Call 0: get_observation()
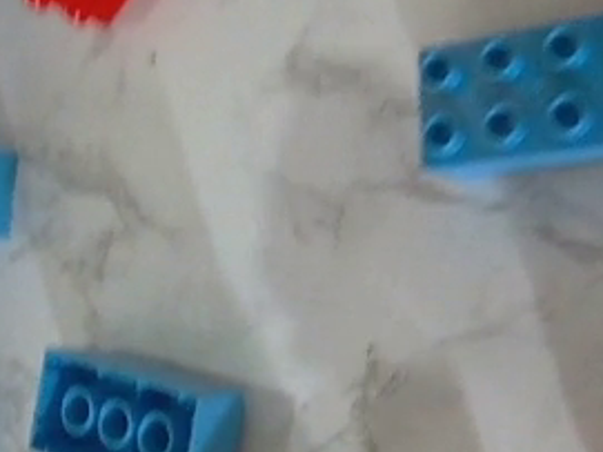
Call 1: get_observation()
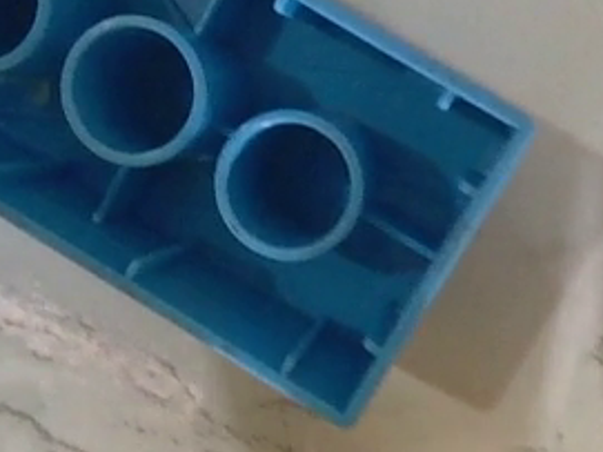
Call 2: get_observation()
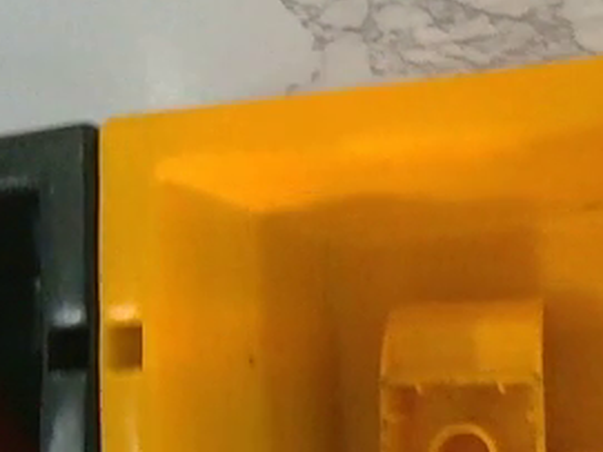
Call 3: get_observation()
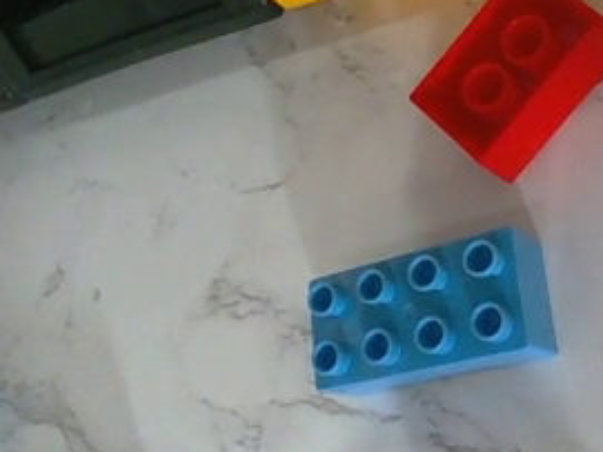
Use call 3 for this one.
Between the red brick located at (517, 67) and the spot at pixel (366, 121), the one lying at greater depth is the spot at pixel (366, 121).
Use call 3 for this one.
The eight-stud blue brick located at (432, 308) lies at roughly 222 millimeters from the camera.
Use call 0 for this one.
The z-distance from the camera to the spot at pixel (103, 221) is 305 millimeters.
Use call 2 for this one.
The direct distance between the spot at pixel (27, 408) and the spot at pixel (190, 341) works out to 101 millimeters.
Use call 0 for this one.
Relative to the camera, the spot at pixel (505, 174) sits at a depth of 221 millimeters.
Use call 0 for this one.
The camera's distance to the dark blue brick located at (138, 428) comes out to 257 millimeters.
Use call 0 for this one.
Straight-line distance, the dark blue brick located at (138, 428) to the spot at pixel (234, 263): 54 millimeters.
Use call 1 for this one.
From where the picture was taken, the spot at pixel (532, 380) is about 96 millimeters away.
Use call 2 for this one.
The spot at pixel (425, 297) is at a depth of 191 millimeters.
